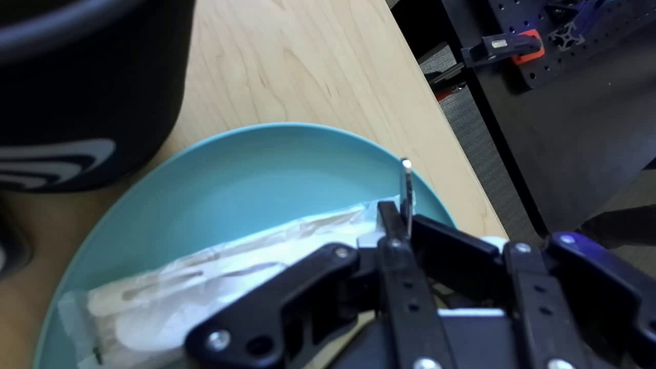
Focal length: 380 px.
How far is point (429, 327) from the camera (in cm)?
8.1
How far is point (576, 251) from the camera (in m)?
0.12
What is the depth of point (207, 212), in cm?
22.3
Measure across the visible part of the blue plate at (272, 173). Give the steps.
Physical span ≈ 19.0 cm
Edges: (53, 299), (357, 136)
Span in pixels = √((357 - 53)² + (299 - 136)²) = 345 px
